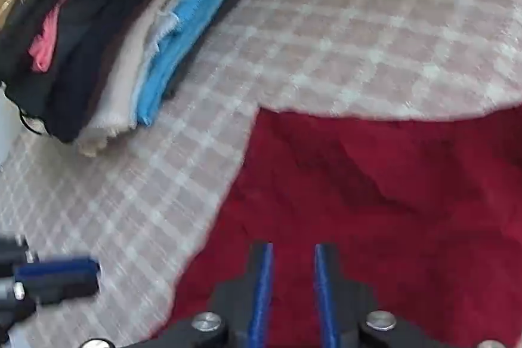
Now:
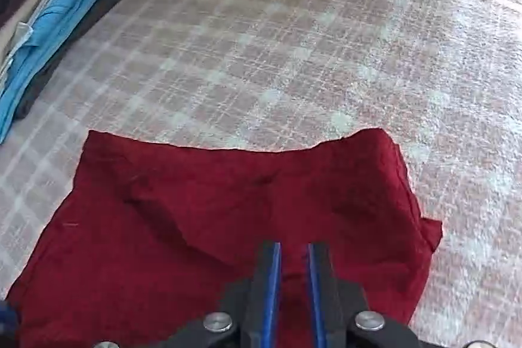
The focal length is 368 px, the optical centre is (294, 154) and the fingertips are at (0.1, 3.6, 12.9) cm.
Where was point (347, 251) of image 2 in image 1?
out of view
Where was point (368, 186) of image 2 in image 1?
out of view
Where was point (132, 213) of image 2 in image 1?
[318, 179]
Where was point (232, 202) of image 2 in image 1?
[419, 162]
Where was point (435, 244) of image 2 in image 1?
out of view
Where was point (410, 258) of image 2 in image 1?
out of view
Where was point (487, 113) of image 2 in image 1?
out of view
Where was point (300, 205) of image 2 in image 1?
[481, 161]
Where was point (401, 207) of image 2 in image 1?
out of view
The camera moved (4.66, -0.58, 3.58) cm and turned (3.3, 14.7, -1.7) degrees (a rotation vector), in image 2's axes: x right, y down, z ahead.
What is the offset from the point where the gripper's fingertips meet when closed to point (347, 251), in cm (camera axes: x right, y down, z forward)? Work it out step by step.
Match in image 1: out of view, so can't triangulate
Depth ≈ 14.1 cm
Right of the camera = (x - centre x) * depth / focal length = (347 - 294) * 14.1 / 368 = 2.0 cm
Down from the camera = (y - centre y) * depth / focal length = (251 - 154) * 14.1 / 368 = 3.7 cm
Offset = (right, down, depth) - fingertips = (2.0, 3.7, 14.1) - (0.1, 3.6, 12.9) = (1.9, 0.1, 1.2) cm
Would the fingertips close on that exact spot? maybe
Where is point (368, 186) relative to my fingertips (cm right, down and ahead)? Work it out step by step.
Match in image 1: out of view, so can't triangulate
Depth ≈ 14.6 cm
Right of the camera = (x - centre x) * depth / focal length = (368 - 294) * 14.6 / 368 = 2.9 cm
Down from the camera = (y - centre y) * depth / focal length = (186 - 154) * 14.6 / 368 = 1.3 cm
Offset = (right, down, depth) - fingertips = (2.9, 1.3, 14.6) - (0.1, 3.6, 12.9) = (2.8, -2.3, 1.7) cm
Would the fingertips close on that exact spot? no
